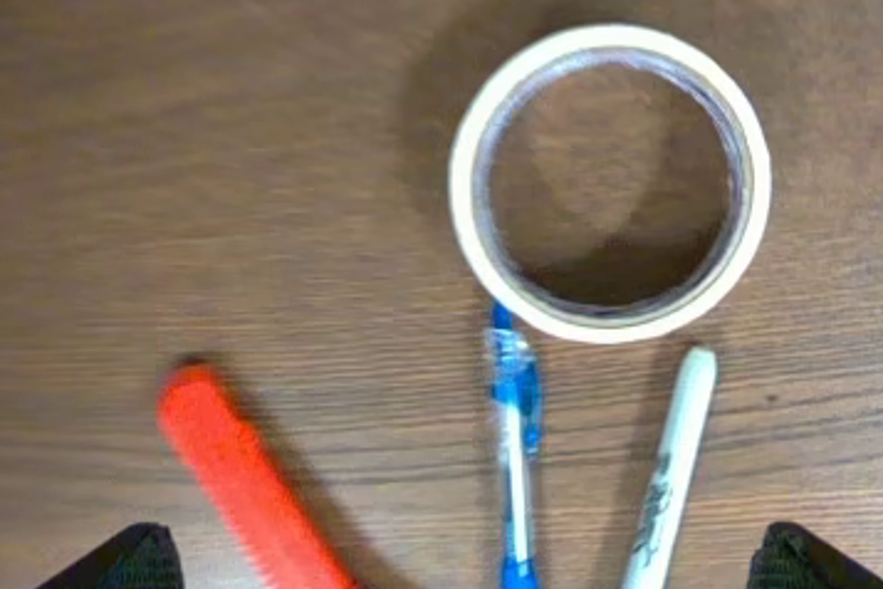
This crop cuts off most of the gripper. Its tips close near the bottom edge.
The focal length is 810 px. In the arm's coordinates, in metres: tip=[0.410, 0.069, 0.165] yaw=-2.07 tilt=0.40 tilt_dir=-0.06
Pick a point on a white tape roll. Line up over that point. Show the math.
White tape roll: pixel (612, 43)
Going straight down, the gripper lands at: (558, 341)
Offset right in the image ≈ 0.014 m
Offset up in the image ≈ 0.090 m
Image right, in the arm's axes = (cos(yaw), sin(yaw)) = (cos(-2.07), sin(-2.07)) = (-0.479, -0.878)
Image up, in the arm's axes = (-sin(yaw), cos(yaw)) = (0.878, -0.479)
Move = offset right * image right + offset up * image up = 0.014 * (-0.479, -0.878) + 0.090 * (0.878, -0.479) = (0.072, -0.055) m
Target = tip + move = (0.410, 0.069) + (0.072, -0.055) = (0.482, 0.014) m
Distance to move = sqrt(0.072^2 + (-0.055)^2) = 0.091 m
Lined up before moving (within 0.02 m)? 0.091 >= 0.02, so no
